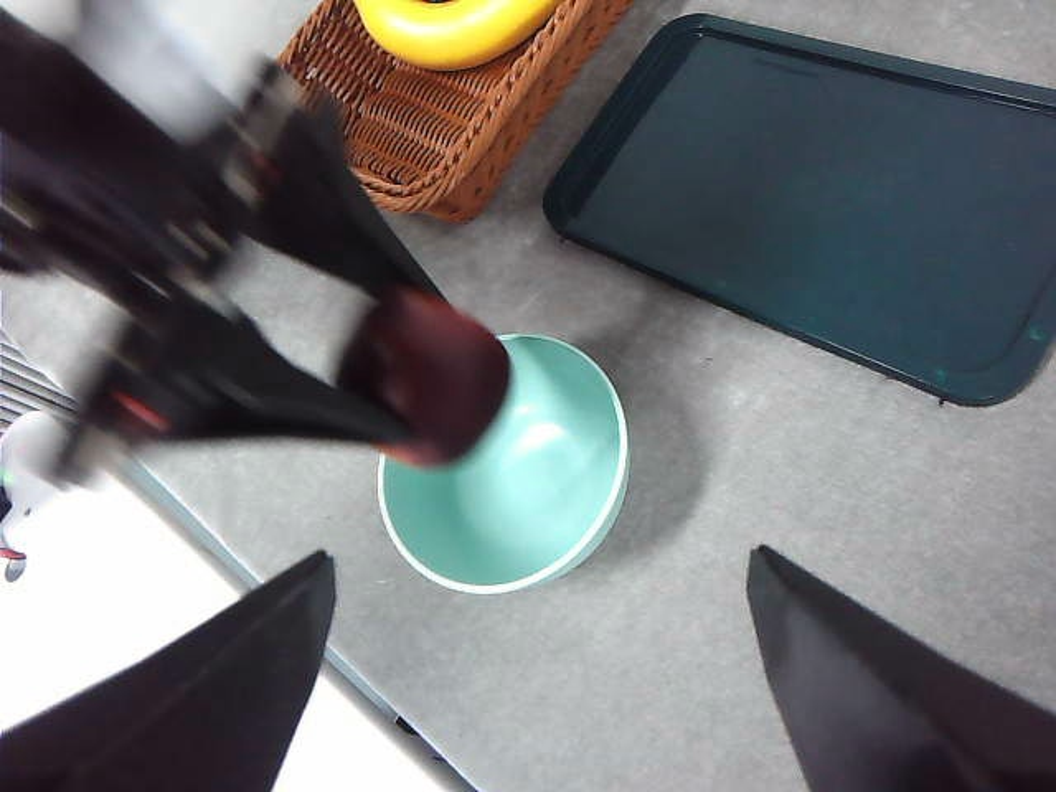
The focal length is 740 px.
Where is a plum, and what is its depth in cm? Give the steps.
Position in the image: (431, 377)
Endpoints: (354, 341), (490, 422)
Apparent span = sqrt((490 - 354)^2 + (422 - 341)^2) = 158 px
Physical span ≈ 5.3 cm
Distance from the camera = focal length * physical span / apparent span = 740 * 5.3 / 158 = 24.8 cm
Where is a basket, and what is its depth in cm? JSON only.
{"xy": [444, 116], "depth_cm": 49.9}
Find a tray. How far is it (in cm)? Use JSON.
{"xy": [810, 188], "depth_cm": 38.6}
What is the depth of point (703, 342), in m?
0.377
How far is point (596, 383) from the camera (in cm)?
34.4
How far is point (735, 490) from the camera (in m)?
0.343
